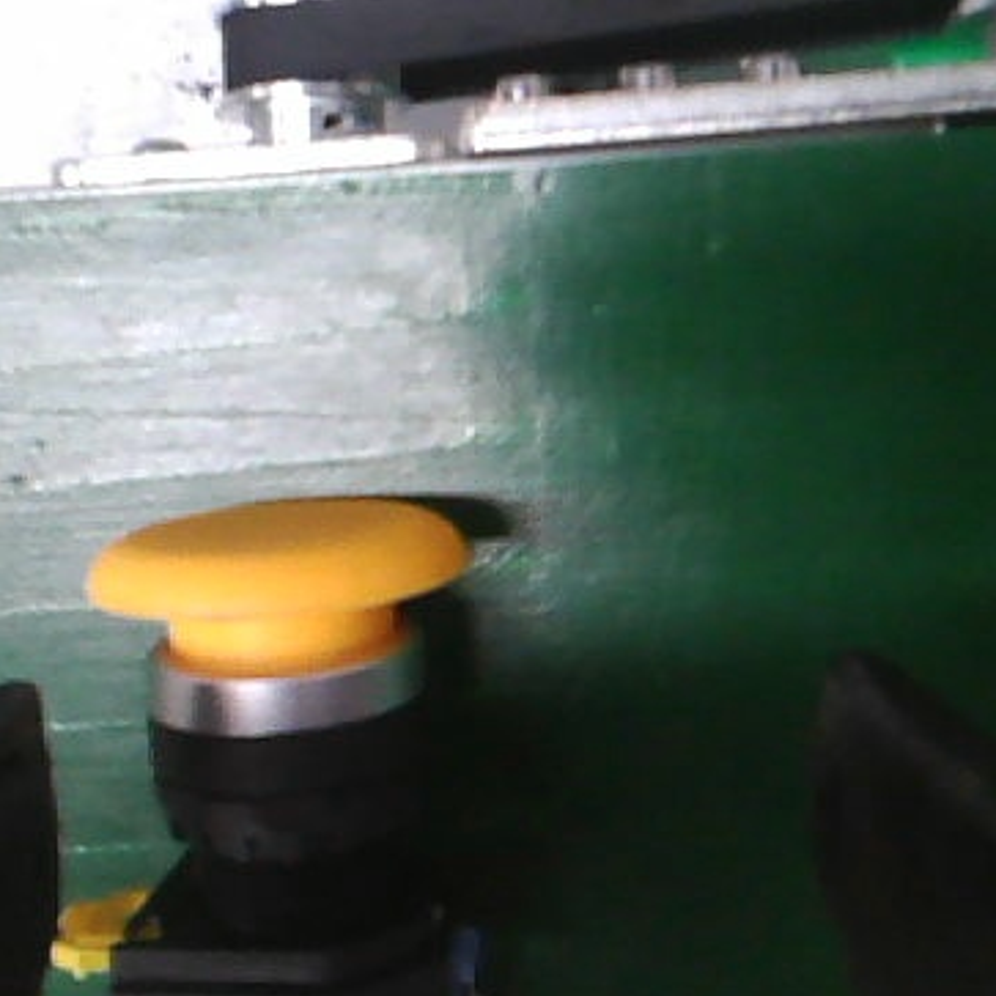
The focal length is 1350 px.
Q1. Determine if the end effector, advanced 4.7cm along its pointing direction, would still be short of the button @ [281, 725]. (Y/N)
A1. N

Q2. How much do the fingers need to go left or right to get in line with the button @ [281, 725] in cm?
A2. 2cm to the left

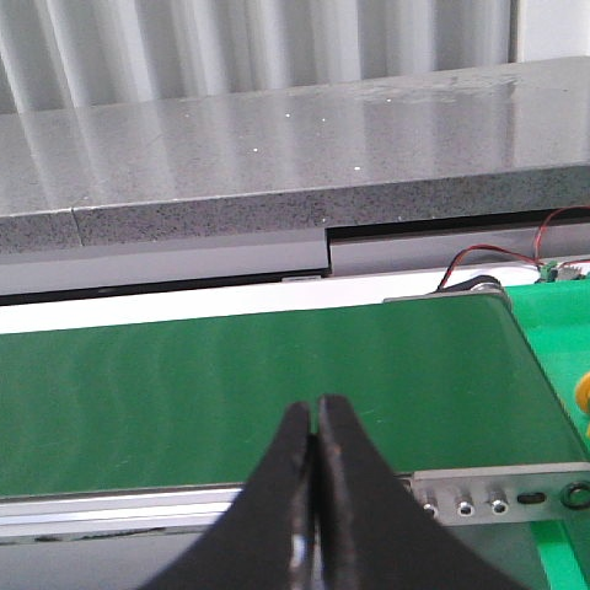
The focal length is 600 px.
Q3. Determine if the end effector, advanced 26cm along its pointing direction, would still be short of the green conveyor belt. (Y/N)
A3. N

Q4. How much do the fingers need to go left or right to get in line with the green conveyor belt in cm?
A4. 5cm to the left

